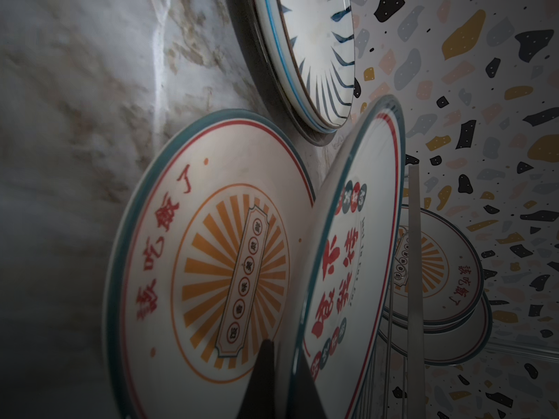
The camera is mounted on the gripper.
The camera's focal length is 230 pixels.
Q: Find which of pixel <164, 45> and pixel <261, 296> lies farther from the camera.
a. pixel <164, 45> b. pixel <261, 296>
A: b.
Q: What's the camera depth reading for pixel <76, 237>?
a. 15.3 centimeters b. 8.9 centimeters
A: b.
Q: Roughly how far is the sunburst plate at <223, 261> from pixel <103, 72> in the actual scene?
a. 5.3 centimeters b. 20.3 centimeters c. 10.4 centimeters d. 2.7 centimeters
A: c.
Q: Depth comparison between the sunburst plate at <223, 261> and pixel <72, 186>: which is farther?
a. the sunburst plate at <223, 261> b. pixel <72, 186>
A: a.
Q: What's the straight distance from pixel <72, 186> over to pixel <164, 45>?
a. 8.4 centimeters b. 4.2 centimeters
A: a.
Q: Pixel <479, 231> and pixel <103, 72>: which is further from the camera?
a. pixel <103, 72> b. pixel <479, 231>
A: b.
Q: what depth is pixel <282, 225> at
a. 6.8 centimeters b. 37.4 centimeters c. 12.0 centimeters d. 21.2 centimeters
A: d.
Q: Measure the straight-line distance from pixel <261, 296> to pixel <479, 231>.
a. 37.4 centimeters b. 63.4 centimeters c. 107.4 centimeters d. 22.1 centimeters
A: b.
